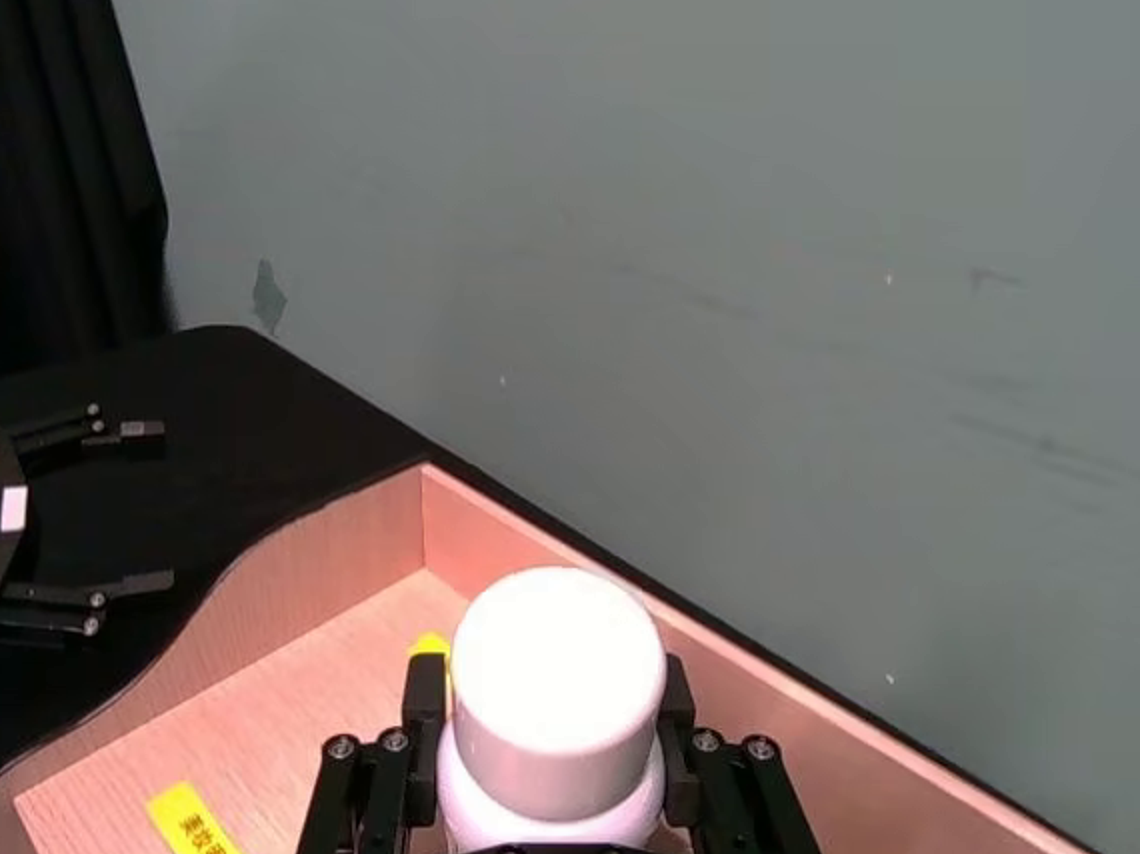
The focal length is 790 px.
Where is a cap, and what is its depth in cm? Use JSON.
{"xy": [555, 683], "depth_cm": 12.3}
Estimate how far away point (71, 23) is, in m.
0.796
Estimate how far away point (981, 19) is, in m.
0.278
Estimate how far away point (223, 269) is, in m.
0.837
